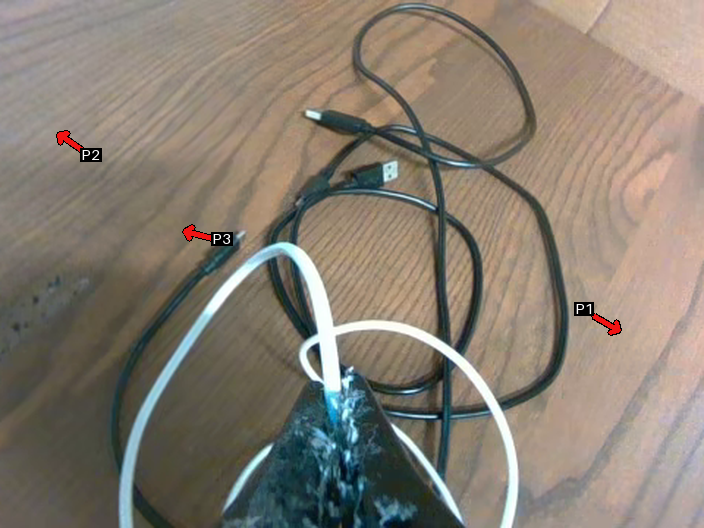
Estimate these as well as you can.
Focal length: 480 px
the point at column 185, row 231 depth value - 0.265 m.
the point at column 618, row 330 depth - 0.295 m.
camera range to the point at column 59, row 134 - 0.279 m.
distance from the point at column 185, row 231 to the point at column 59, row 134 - 0.105 m.
